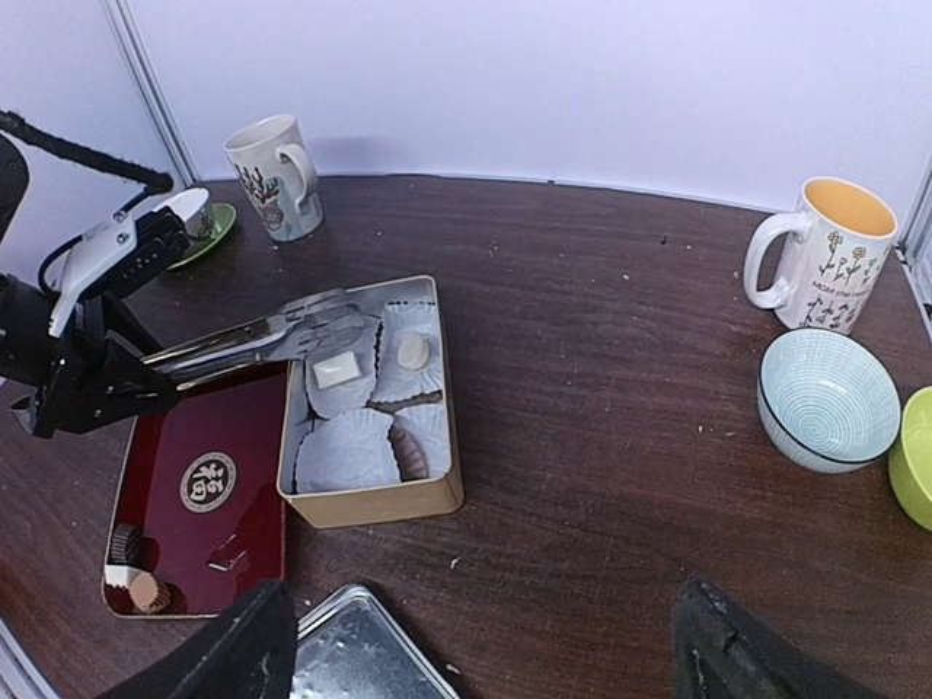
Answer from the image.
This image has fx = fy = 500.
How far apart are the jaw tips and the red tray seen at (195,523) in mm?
329
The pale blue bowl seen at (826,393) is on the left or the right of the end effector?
right
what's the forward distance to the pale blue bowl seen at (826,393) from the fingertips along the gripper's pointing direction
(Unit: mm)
203
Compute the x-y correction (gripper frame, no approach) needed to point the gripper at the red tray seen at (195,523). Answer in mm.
218 to the left, 169 down
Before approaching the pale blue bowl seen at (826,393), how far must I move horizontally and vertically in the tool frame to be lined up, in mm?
262 to the right, 67 down
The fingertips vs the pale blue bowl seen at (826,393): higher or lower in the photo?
lower
